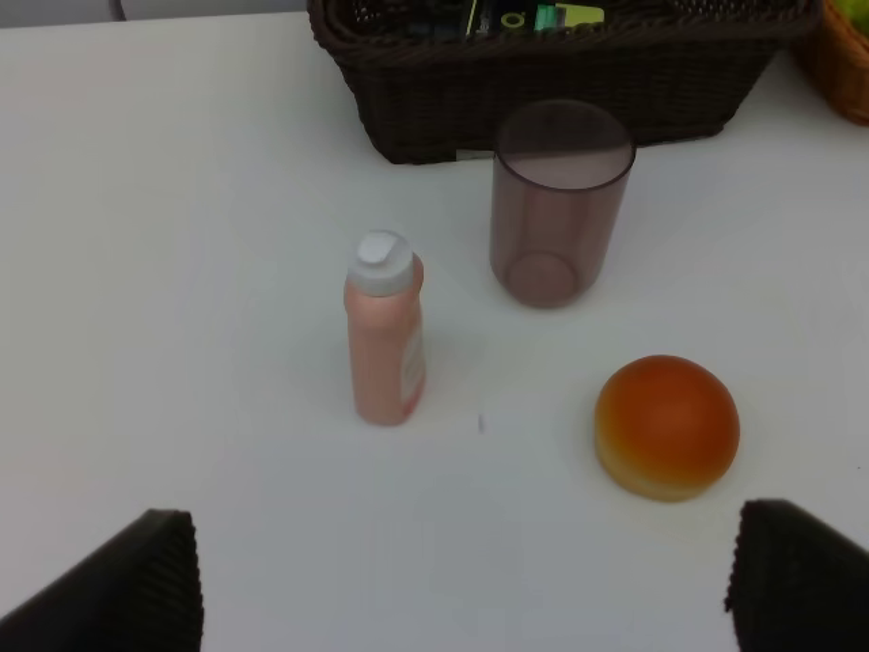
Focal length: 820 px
The gap between the jaw tips and the pink bottle at (x=384, y=277) is about 21.6 centimetres.
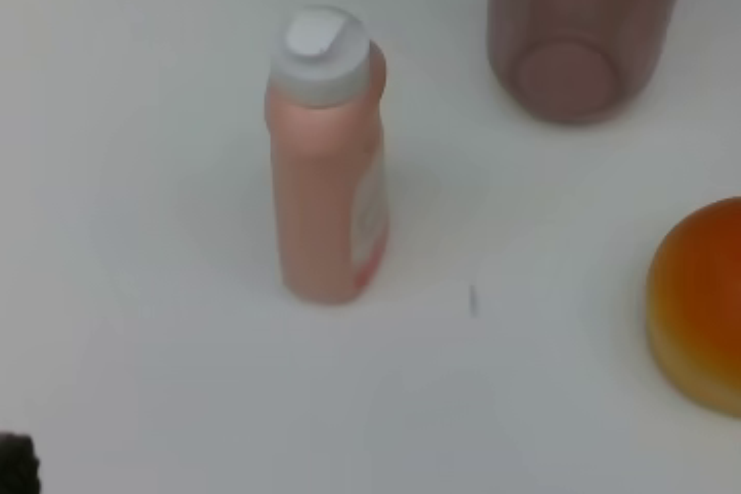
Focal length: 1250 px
The gap between the jaw tips and the pink bottle at (x=327, y=71) is about 21.5 centimetres.
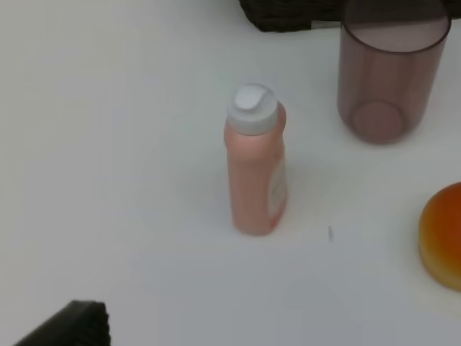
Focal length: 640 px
The gap between the jaw tips and the pink bottle at (x=255, y=120) is about 21.6 centimetres.
